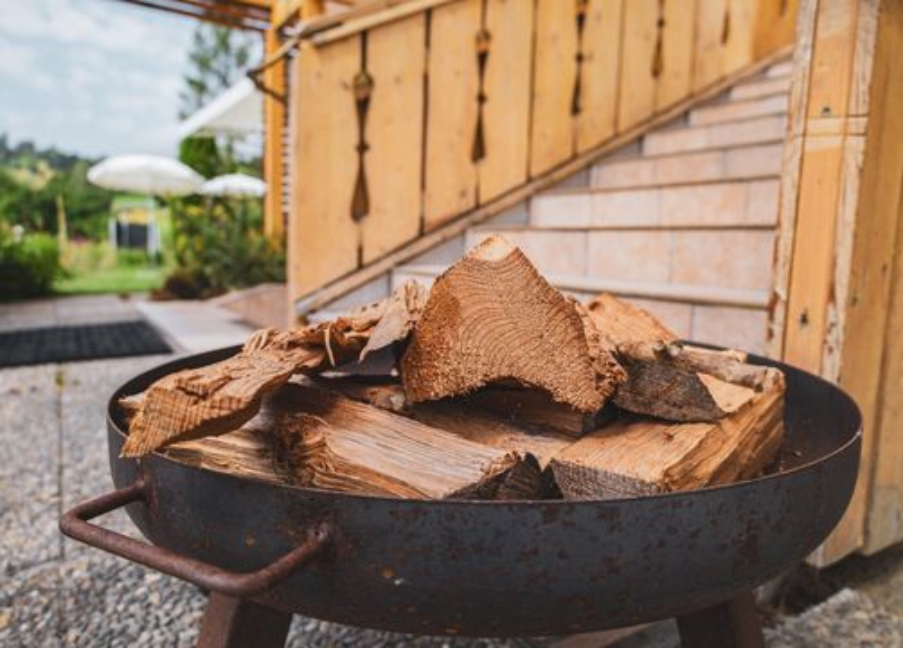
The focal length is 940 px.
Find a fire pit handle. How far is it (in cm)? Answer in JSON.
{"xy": [175, 560], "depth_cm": 68.0}
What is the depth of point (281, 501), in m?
0.70
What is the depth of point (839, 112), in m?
1.07
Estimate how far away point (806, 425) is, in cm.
96.3
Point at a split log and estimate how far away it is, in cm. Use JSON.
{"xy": [263, 373], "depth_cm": 76.2}
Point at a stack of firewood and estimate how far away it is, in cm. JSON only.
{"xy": [472, 400], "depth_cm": 87.2}
